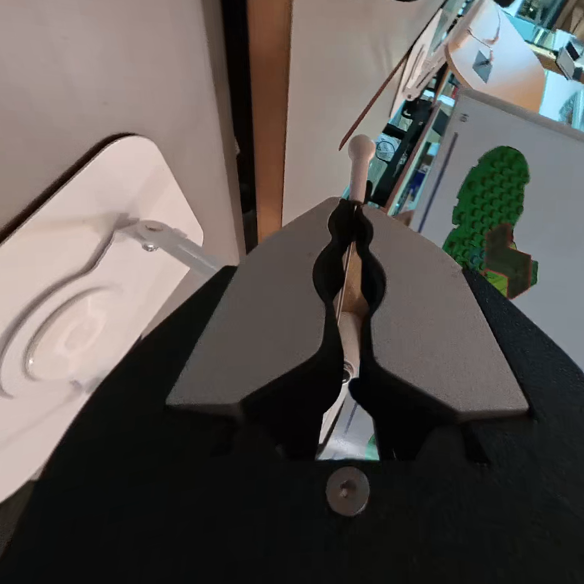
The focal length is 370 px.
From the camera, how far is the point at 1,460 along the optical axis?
0.281 m

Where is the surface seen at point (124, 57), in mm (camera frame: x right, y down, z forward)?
(-83, -123, 189)

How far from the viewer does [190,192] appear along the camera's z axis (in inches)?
12.03

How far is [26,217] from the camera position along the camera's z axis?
0.651 ft

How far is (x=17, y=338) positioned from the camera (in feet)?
0.750

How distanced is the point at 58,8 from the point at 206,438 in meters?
0.183

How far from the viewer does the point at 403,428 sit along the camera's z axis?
0.241ft

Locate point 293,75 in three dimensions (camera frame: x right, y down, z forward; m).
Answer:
(0.003, -0.157, 0.246)

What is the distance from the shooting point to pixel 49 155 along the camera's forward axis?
7.42 inches

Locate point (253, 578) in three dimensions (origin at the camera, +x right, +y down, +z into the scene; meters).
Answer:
(-0.003, 0.031, 0.049)

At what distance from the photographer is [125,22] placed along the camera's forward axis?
0.583 ft

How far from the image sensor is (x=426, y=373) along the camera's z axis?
0.069 meters

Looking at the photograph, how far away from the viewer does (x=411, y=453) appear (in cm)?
13.5
